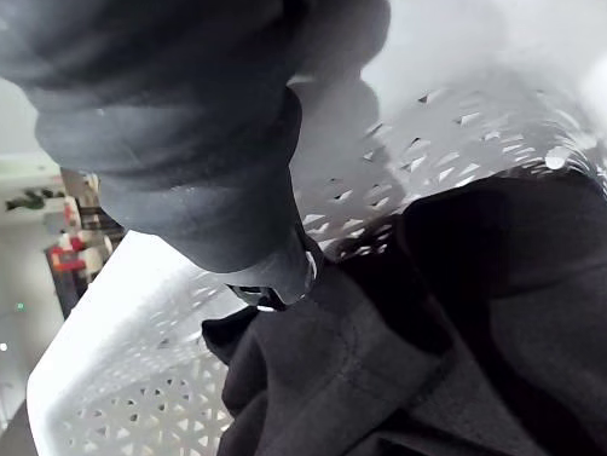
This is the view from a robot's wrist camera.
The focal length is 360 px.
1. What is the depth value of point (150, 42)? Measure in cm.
4.4 centimetres from the camera.
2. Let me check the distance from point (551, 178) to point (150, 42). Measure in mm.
About 125 millimetres apart.
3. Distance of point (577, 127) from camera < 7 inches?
Yes.
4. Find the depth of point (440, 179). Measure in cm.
It's about 12.4 centimetres away.
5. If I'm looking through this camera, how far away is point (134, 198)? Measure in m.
The camera is 0.064 metres from point (134, 198).
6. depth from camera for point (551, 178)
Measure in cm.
Somewhere near 12.3 centimetres.
